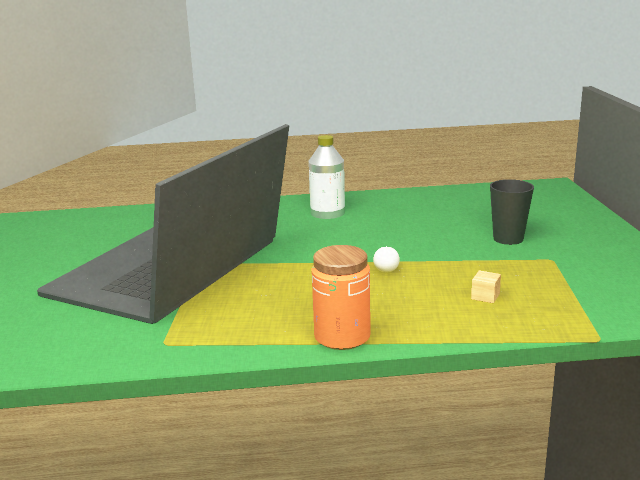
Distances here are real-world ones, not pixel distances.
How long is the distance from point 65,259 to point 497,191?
2.520 feet

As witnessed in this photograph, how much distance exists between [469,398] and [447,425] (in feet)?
0.552

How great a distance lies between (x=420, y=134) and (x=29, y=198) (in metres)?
2.749

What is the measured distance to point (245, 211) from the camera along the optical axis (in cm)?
124.9

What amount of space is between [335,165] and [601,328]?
600 mm

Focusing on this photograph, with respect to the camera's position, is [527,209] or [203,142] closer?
[527,209]

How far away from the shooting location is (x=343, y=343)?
1011 mm

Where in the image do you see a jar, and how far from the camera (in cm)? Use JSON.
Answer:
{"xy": [341, 297], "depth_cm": 98.5}

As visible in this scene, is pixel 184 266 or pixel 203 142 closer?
pixel 184 266

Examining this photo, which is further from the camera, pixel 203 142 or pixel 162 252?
pixel 203 142

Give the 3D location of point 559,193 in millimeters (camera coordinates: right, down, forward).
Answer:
(501, -97, 1581)

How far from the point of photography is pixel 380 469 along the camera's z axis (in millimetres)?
2149

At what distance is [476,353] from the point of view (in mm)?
1009

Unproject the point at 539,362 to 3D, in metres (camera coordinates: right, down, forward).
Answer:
(0.297, 0.166, 1.025)

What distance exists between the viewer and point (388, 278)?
4.018 ft

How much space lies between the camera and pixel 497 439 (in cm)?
225.6

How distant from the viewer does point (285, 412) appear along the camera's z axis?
2418 millimetres

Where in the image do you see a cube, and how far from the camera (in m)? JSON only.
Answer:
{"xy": [486, 286], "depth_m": 1.126}

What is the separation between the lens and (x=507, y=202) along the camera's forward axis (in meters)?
1.301
